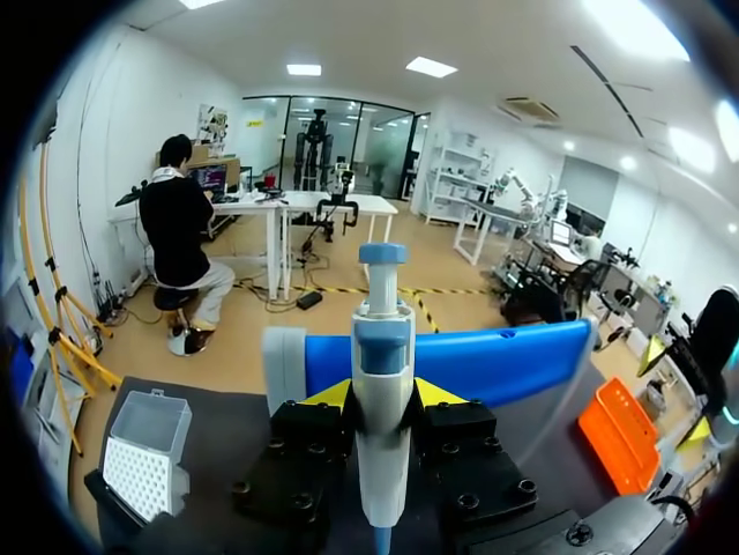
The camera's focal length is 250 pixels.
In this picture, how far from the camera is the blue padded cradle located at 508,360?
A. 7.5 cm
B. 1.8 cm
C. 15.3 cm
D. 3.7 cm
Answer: C
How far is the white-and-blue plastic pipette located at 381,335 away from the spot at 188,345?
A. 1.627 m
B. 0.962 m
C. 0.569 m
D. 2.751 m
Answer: A
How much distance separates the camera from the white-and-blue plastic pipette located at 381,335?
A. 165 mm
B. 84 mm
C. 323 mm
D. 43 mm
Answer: B
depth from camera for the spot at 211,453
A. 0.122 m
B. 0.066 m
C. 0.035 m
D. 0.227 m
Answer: D
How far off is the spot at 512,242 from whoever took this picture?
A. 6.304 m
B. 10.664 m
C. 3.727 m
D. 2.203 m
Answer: C
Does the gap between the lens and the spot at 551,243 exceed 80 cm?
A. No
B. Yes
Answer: B
